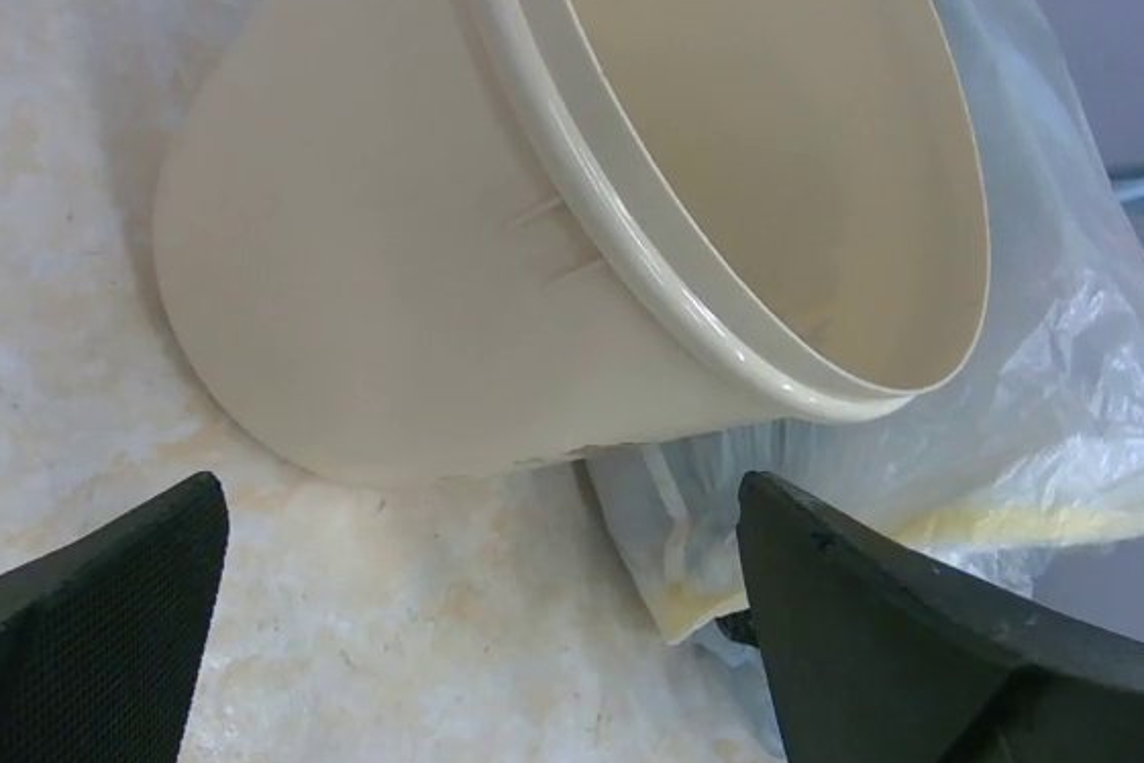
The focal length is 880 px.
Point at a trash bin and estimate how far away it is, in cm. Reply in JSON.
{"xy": [572, 200], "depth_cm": 19.0}
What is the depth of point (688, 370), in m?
0.215
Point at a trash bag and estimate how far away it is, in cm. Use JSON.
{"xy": [1075, 445], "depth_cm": 30.8}
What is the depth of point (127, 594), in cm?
10.7
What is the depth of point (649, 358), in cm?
21.6
